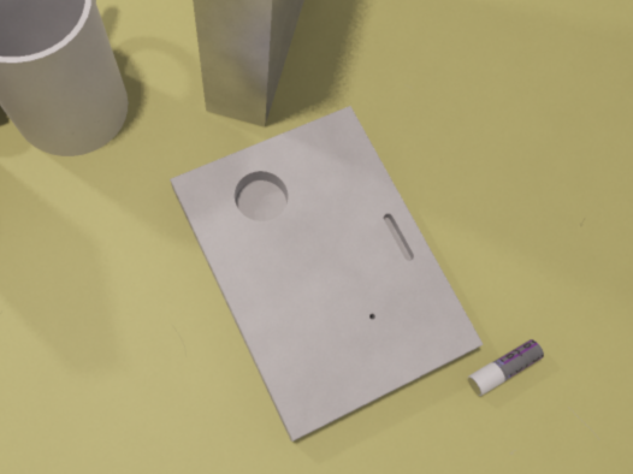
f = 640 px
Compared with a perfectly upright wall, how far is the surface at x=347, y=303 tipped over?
90 degrees
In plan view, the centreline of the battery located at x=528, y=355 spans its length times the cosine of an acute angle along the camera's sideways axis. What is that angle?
30 degrees
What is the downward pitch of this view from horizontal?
70 degrees
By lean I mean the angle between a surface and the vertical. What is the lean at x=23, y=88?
0 degrees
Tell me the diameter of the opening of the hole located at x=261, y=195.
3.5 cm
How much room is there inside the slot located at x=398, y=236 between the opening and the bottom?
0.8 cm
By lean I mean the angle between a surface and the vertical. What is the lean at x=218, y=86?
0 degrees
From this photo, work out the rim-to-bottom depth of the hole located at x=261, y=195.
1.6 cm
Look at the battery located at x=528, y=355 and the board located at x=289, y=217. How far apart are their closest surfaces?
1.3 cm
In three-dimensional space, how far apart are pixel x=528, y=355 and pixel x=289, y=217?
17.7 cm
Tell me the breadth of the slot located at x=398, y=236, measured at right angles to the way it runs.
0.7 cm
